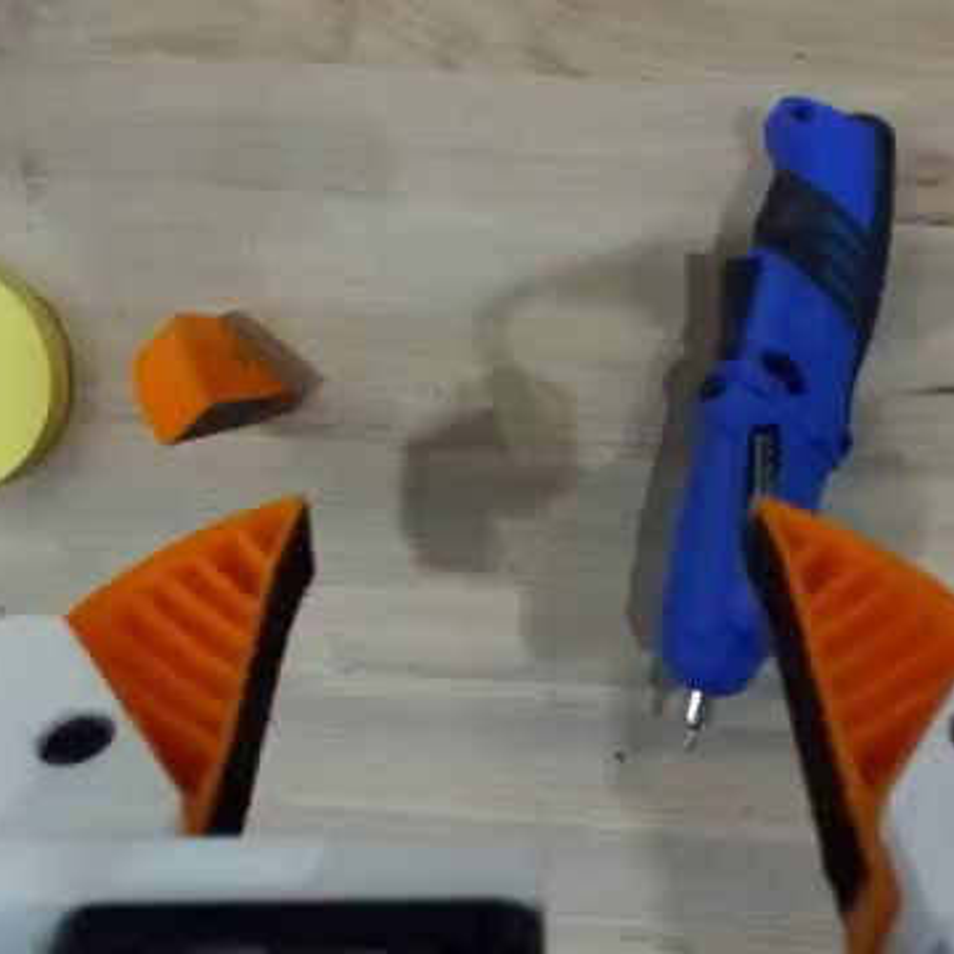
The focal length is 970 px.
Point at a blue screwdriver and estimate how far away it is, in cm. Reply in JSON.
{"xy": [801, 290], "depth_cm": 32.0}
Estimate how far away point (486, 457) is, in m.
0.368
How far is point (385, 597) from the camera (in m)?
0.376
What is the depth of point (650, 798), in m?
0.384
